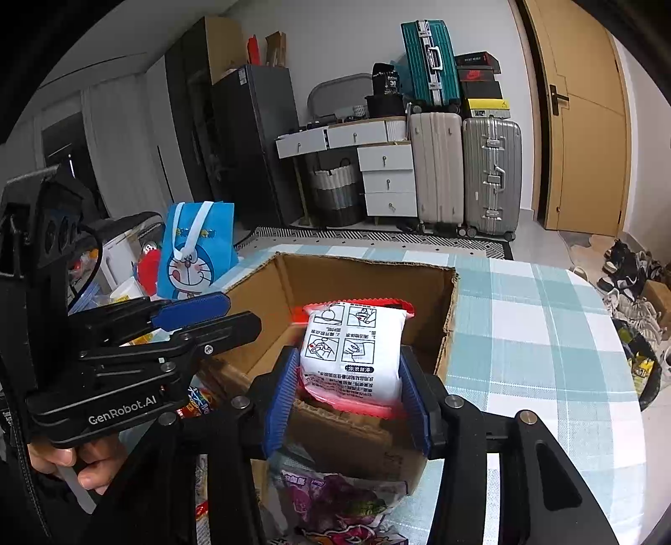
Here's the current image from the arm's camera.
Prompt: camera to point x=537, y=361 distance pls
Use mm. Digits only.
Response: 215

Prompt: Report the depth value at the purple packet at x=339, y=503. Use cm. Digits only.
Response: 11.2

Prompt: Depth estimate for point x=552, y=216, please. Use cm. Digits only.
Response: 136.4

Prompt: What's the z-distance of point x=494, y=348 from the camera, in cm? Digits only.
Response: 24.6

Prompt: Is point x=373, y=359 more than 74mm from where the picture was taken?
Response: Yes

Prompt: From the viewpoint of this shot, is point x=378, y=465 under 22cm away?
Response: Yes

